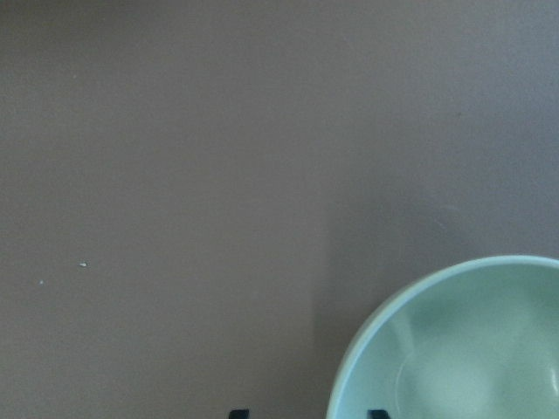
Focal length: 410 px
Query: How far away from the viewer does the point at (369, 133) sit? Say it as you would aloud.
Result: twenty centimetres
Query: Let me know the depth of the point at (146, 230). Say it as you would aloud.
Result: twenty centimetres
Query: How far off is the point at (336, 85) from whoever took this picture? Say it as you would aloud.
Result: twenty centimetres
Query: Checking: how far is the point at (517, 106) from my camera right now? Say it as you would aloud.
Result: twenty centimetres
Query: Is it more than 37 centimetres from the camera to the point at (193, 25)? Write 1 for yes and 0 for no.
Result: 0
